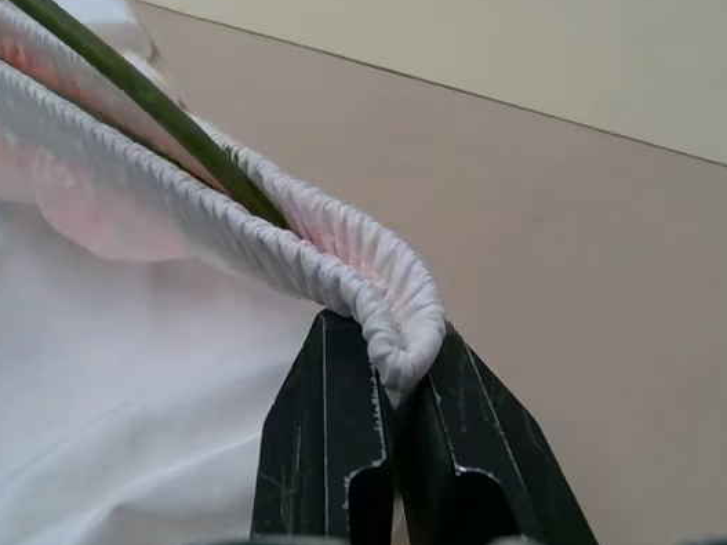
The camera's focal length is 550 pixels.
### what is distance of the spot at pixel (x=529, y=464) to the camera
6.2 centimeters

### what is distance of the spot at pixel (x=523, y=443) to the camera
6.4 centimeters

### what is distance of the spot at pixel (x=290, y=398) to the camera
6.6 centimeters

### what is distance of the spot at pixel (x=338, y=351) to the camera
7.0 centimeters

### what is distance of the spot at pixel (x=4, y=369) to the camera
18.9 centimeters

